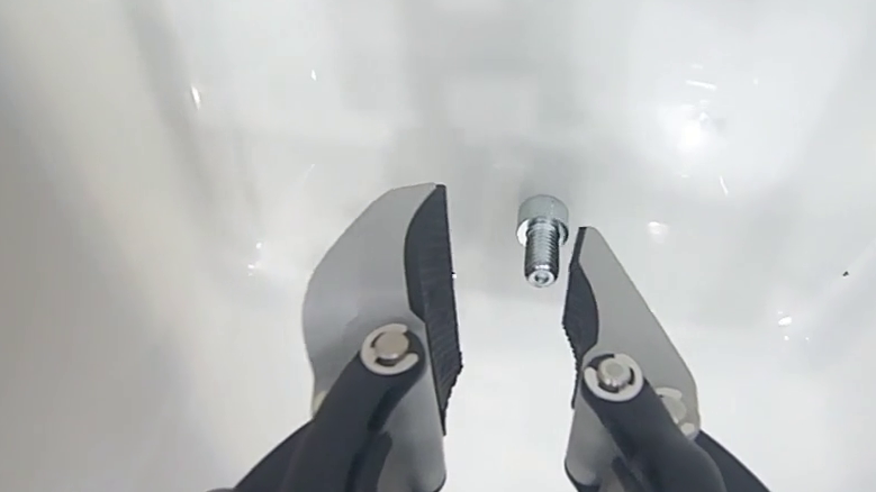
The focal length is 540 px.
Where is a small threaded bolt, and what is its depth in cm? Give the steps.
Location: (542, 234)
Edges: (543, 196), (543, 287)
Span in the image = 287 − 196 = 91 px
Real span ≈ 2.2 cm
Depth = focal length × real span ÷ span in the image = 540 × 2.2 ÷ 91 = 13.1 cm
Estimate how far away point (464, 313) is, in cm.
15.9
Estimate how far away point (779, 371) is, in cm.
16.1
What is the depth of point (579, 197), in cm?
12.8
